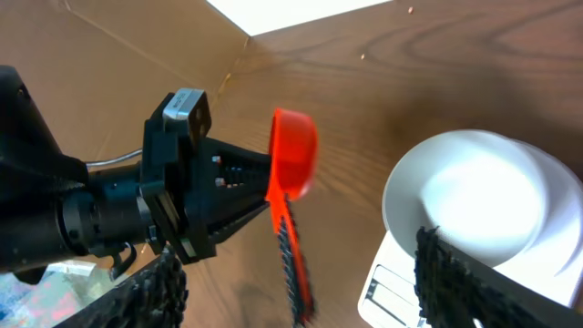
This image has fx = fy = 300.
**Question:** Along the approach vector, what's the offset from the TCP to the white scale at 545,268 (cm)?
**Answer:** 9.3 centimetres or so.

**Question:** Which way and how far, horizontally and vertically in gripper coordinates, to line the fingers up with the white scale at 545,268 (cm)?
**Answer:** Move the gripper 18.8 centimetres right and 8.9 centimetres down.

